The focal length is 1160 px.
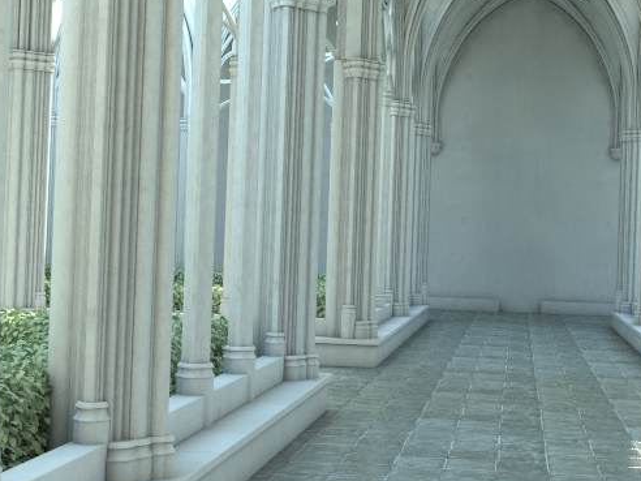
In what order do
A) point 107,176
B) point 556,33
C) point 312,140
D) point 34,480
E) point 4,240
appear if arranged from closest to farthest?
1. point 34,480
2. point 107,176
3. point 312,140
4. point 4,240
5. point 556,33

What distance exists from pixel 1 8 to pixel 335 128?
35.5 ft

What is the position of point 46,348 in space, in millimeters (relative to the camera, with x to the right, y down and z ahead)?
(-1869, 741, 8227)

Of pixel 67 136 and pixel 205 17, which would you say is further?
pixel 205 17

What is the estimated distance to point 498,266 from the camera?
27769mm

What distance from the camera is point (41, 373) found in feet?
21.4

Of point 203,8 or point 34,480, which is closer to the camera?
point 34,480

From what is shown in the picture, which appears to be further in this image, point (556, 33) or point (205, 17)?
point (556, 33)

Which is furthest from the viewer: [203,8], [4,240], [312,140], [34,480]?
[4,240]

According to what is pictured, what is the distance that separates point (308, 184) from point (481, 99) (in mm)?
17619

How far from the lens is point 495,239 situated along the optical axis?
2779 centimetres

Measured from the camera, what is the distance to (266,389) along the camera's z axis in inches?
397

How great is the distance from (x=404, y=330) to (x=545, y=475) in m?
10.6

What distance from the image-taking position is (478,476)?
329 inches

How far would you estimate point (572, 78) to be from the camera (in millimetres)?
27467

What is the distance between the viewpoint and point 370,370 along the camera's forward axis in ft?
48.6

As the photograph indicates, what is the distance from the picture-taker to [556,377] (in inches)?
573

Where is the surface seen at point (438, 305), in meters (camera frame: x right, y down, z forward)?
(2.86, 1.58, 27.87)

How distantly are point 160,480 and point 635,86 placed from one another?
18.2 metres

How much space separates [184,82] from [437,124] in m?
6.50

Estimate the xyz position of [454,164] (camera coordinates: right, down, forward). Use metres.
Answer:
(3.25, -1.84, 27.95)

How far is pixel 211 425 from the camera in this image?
819 centimetres

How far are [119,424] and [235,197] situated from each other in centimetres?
341
